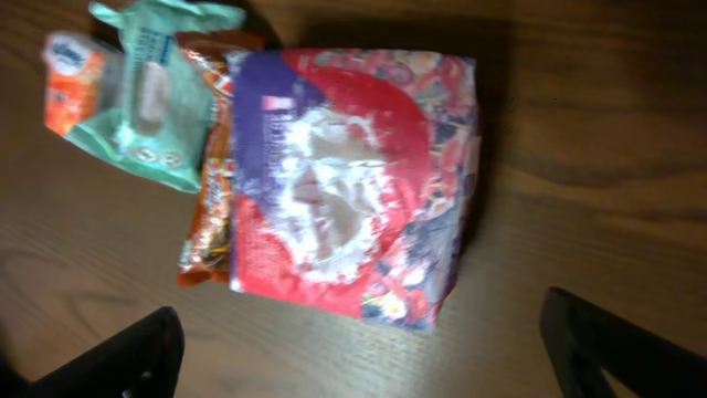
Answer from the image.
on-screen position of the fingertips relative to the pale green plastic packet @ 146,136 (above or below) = below
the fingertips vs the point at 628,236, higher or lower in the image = lower
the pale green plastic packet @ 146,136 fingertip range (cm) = 18.8
